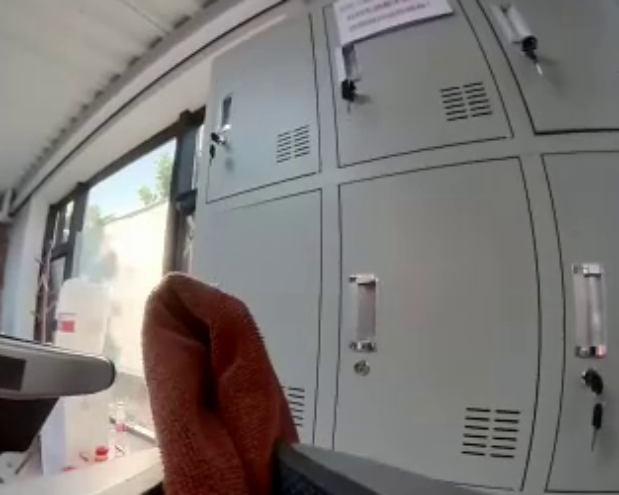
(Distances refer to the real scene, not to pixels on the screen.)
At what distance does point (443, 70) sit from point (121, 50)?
7.113ft

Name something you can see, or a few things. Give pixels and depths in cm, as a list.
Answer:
- rust-red cloth (204, 361): 9.4 cm
- grey locker doors (457, 280): 38.6 cm

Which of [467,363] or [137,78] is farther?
[137,78]

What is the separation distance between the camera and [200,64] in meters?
1.601

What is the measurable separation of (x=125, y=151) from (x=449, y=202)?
8.861 ft

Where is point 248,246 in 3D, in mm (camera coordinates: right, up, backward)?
(-111, 3, -539)

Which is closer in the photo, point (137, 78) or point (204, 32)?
point (204, 32)

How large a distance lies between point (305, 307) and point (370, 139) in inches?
11.40

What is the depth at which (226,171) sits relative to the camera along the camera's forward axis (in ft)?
2.007

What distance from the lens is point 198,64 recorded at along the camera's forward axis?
159.3 centimetres

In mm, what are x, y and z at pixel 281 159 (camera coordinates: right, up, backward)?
(-48, 165, -555)

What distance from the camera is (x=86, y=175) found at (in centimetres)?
251.7

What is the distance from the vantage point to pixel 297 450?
85 mm

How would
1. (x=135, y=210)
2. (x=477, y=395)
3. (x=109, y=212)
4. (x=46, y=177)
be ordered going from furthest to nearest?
(x=46, y=177), (x=109, y=212), (x=135, y=210), (x=477, y=395)

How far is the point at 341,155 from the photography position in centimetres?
50.5

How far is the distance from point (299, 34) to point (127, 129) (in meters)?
2.017

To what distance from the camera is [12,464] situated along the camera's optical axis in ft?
3.646

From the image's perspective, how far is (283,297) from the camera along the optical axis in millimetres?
483
